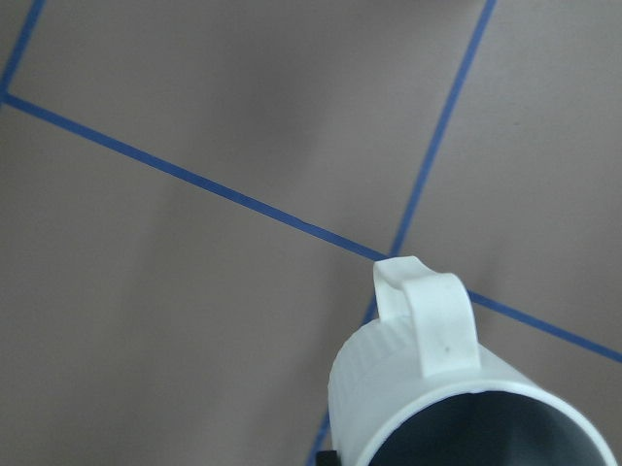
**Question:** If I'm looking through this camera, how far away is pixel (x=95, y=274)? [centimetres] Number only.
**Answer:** 42.9

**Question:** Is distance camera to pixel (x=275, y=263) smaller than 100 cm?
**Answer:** Yes

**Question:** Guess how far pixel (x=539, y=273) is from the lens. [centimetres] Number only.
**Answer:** 48.0

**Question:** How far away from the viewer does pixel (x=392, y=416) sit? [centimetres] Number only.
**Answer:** 14.8

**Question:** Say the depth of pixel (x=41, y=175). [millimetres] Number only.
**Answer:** 421

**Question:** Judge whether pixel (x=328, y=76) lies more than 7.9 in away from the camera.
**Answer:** Yes

